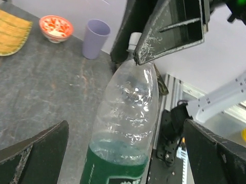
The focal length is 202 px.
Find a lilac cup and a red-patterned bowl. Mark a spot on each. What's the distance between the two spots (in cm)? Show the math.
Lilac cup: at (95, 37), depth ≈ 67.5 cm
Red-patterned bowl: at (56, 26), depth ≈ 74.9 cm
Offset in the image plane ≈ 16.9 cm
Depth offset = 74.9 − 67.5 = 7.4 cm
Total distance = √(offset in the image plane² + depth offset²) = √(16.9² + 7.4²) = 18.4 cm
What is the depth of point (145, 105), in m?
0.19
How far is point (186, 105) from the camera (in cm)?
58.7
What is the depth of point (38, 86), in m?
0.61
